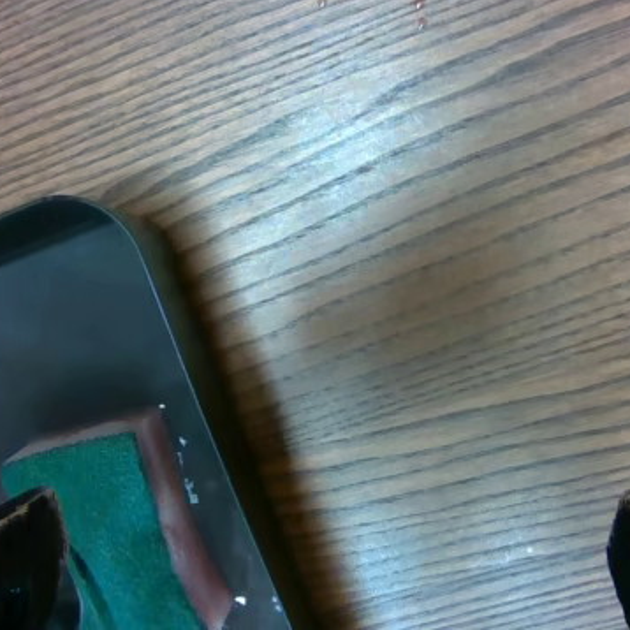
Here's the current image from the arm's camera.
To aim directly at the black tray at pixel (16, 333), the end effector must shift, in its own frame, down.
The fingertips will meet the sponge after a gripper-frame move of 7 cm left, 11 cm down and 8 cm forward.
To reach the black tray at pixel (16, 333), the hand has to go left.
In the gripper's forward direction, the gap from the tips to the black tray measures 13 cm.
